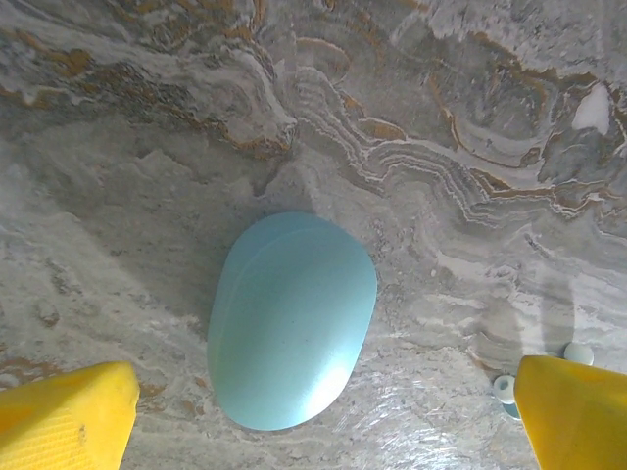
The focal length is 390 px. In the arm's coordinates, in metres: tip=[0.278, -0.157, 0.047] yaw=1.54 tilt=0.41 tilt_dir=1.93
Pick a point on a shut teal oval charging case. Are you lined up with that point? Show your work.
Shut teal oval charging case: at (292, 317)
Going straight down, the gripper lands at: (310, 359)
Error right in the image: about -0.004 m
Error up in the image: about 0.014 m
Image right, in the arm's axes = (cos(yaw), sin(yaw)) = (cos(1.54), sin(1.54)) = (0.031, 1.000)
Image up, in the arm's axes = (-sin(yaw), cos(yaw)) = (-1.000, 0.031)
Move = error right * image right + error up * image up = -0.004 * (0.031, 1.000) + 0.014 * (-1.000, 0.031) = (-0.014, -0.004) m
Target = tip + move = (0.278, -0.157) + (-0.014, -0.004) = (0.264, -0.161) m
Length of the move = sqrt((-0.014)^2 + (-0.004)^2) = 0.015 m
Lined up (within 0.02 m)? 0.015 < 0.02, so yes
